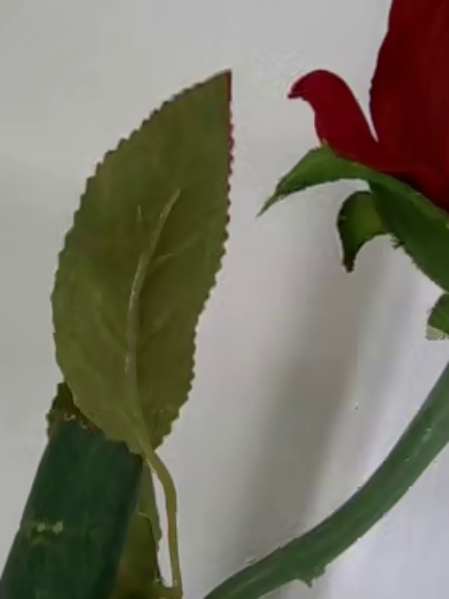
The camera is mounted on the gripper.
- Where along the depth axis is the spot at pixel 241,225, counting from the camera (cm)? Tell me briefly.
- Roughly 24.6 cm.
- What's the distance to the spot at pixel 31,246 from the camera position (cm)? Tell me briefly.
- The spot at pixel 31,246 sits about 22.9 cm away.
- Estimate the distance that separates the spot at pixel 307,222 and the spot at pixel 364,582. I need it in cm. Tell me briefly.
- They're about 15.0 cm apart.
